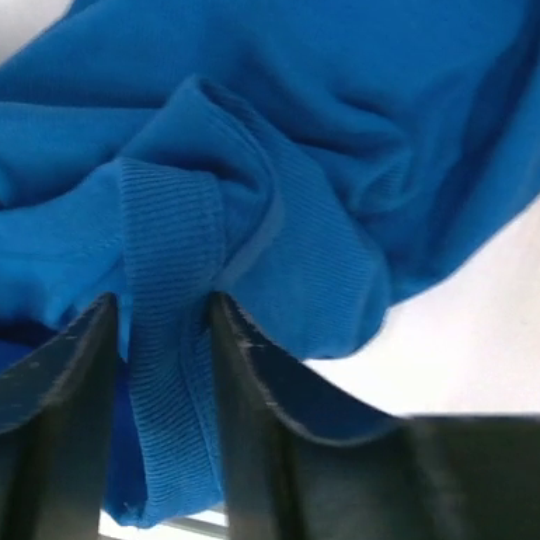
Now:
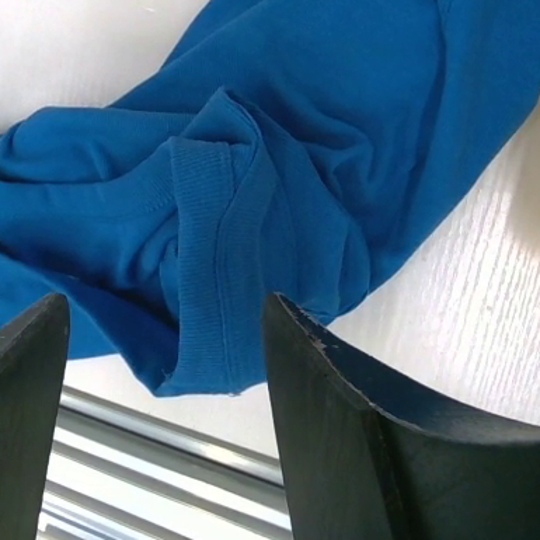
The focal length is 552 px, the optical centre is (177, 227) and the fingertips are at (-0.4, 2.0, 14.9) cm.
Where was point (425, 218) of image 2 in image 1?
[472, 236]
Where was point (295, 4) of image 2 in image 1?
out of view
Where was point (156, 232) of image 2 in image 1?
[98, 283]
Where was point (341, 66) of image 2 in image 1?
[375, 26]
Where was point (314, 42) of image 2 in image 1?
out of view
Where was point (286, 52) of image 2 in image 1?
[288, 4]
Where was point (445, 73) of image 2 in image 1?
out of view
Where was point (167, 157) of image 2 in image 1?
[111, 189]
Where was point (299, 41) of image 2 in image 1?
out of view
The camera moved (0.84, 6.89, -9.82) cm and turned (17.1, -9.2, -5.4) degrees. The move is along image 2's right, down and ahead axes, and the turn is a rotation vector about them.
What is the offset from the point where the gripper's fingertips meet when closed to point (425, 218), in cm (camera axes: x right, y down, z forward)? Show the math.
Same point in image 1: (472, 236)
Lens distortion: small
Without the rotation = (472, 236) rotated by (-17.1, 9.2, 5.4) degrees = (611, 456)
Disparity in y = 456 - 218 = 238 px
Pixels from centre = 456 - 227 = 229 px
Depth = (focal length × move down - pixels from centre × move ahead) / disparity = (552 × 6.89 - 229 × (-9.82)) / 238 = (3803.28 - (-2248.78)) / 238 = 6052.06 / 238 = 25.4 cm
Right of the camera = (x - centre x) × depth / focal length = (425 - 177) × 25.4 / 552 = 11.4 cm
Down from the camera = (y - centre y) × depth / focal length = (218 - 227) × 25.4 / 552 = -0.4 cm
Offset = (right, down, depth) - fingertips = (11.4, -0.4, 25.4) - (-0.4, 2.0, 14.9) = (11.8, -2.4, 10.5) cm
Between the fingers? no
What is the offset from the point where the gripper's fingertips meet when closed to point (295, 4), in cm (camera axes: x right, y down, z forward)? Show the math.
Same point in image 1: out of view, so can't triangulate
Estimated depth ≈ 24.6 cm
Right of the camera = (x - centre x) × depth / focal length = (295 - 177) × 24.6 / 552 = 5.3 cm
Down from the camera = (y - centre y) × depth / focal length = (4 - 227) × 24.6 / 552 = -9.9 cm
Offset = (right, down, depth) - fingertips = (5.3, -9.9, 24.6) - (-0.4, 2.0, 14.9) = (5.7, -11.9, 9.7) cm
Between the fingers? no
